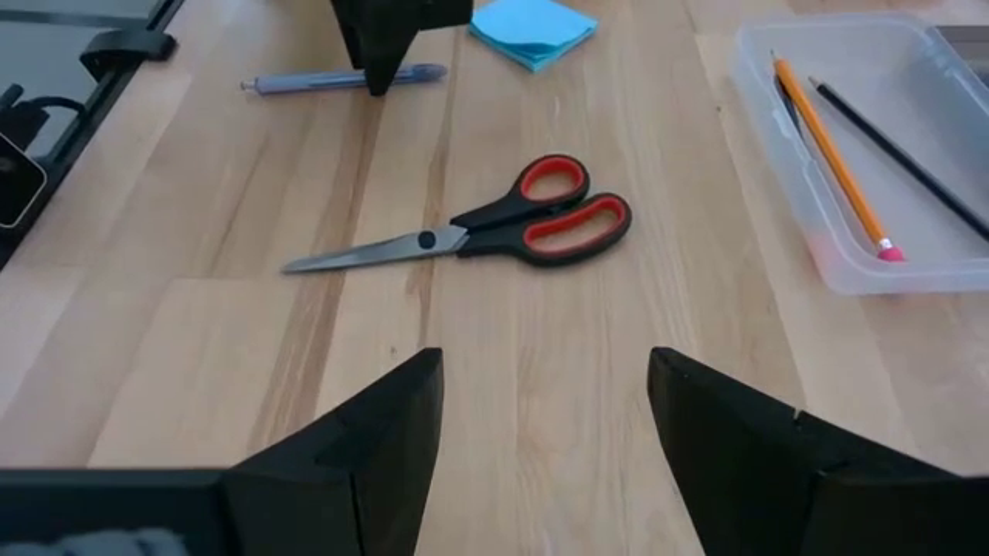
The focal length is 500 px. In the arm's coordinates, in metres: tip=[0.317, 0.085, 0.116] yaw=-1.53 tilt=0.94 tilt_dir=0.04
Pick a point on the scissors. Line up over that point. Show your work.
Scissors: pixel (495, 230)
Going straight down, the gripper lands at: (521, 486)
Offset right in the image ≈ -0.013 m
Offset up in the image ≈ 0.134 m
Image right, in the arm's axes = (cos(yaw), sin(yaw)) = (cos(-1.53), sin(-1.53)) = (0.041, -0.999)
Image up, in the arm's axes = (-sin(yaw), cos(yaw)) = (0.999, 0.041)
Move = offset right × image right + offset up × image up = -0.013 × (0.041, -0.999) + 0.134 × (0.999, 0.041) = (0.133, 0.018) m
Target = tip + move = (0.317, 0.085) + (0.133, 0.018) = (0.450, 0.103) m
Distance to move = √(0.133² + 0.018²) = 0.134 m
Lined up to begin with (within 0.02 m)? 0.134 ≥ 0.02, so no
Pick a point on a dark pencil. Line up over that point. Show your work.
Dark pencil: pixel (904, 155)
Going straight down, the gripper lands at: (521, 486)
Offset right in the image ≈ 0.251 m
Offset up in the image ≈ 0.200 m
Image right, in the arm's axes = (cos(yaw), sin(yaw)) = (cos(-1.53), sin(-1.53)) = (0.041, -0.999)
Image up, in the arm's axes = (-sin(yaw), cos(yaw)) = (0.999, 0.041)
Move = offset right × image right + offset up × image up = 0.251 × (0.041, -0.999) + 0.200 × (0.999, 0.041) = (0.210, -0.243) m
Target = tip + move = (0.317, 0.085) + (0.210, -0.243) = (0.527, -0.158) m
Distance to move = √(0.210² + (-0.243)²) = 0.321 m
Lined up to begin with (within 0.02 m)? 0.321 ≥ 0.02, so no
